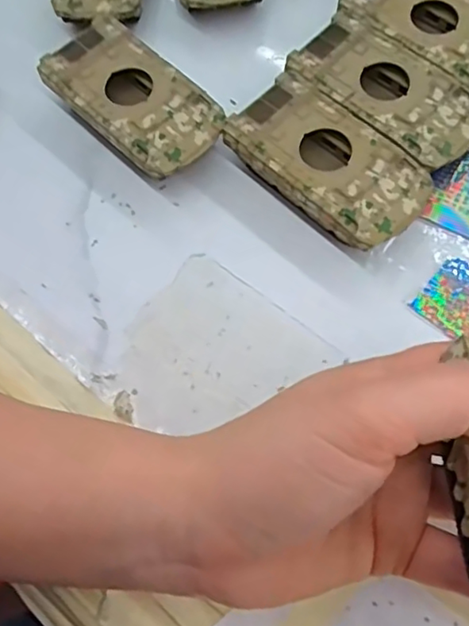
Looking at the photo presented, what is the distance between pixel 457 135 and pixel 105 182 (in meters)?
0.176

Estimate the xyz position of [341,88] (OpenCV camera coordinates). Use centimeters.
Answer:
(5.3, -11.1, 29.6)

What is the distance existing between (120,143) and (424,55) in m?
0.159

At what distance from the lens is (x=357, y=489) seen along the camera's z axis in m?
0.158

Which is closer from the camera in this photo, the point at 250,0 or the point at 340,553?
the point at 340,553

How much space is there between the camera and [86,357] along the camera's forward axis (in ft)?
0.891

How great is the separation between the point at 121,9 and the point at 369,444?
28.0cm

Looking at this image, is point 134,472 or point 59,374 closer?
point 134,472

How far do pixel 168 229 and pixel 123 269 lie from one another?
0.031 meters

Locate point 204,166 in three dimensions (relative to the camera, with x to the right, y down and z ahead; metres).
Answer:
(-0.016, -0.075, 0.307)

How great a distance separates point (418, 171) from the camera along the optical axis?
279 millimetres

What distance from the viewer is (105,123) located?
29.3cm

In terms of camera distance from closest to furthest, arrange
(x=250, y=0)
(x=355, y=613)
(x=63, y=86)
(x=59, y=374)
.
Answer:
(x=355, y=613) < (x=59, y=374) < (x=63, y=86) < (x=250, y=0)

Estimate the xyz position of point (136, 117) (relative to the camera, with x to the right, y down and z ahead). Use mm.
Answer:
(-48, -96, 293)

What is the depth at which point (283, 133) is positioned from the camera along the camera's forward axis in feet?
0.939

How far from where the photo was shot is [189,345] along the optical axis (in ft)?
0.888

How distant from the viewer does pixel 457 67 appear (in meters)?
0.300

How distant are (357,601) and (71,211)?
221mm

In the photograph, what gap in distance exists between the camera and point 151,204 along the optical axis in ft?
0.990

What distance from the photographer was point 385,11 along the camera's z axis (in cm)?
31.4

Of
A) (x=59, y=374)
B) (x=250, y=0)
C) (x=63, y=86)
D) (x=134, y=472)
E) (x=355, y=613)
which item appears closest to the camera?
(x=134, y=472)

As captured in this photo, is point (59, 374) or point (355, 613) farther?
point (59, 374)
